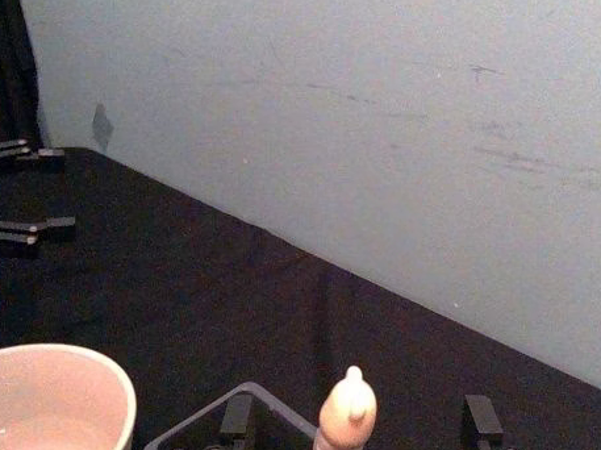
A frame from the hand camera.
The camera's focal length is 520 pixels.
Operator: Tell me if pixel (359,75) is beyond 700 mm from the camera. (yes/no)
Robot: No
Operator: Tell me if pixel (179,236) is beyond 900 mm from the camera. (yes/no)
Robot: No
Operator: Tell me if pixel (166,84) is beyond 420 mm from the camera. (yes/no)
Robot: Yes
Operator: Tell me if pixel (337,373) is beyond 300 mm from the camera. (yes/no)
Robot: Yes
